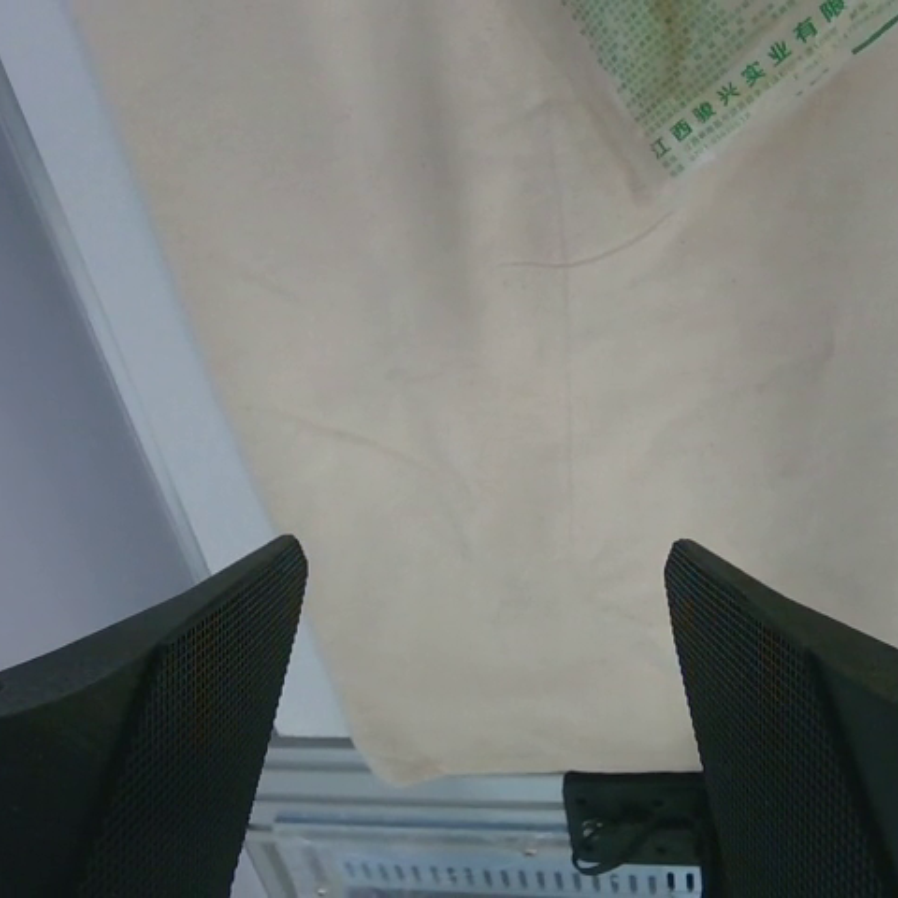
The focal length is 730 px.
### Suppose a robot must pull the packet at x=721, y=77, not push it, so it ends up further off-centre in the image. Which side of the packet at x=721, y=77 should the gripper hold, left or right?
right

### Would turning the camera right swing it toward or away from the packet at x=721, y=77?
toward

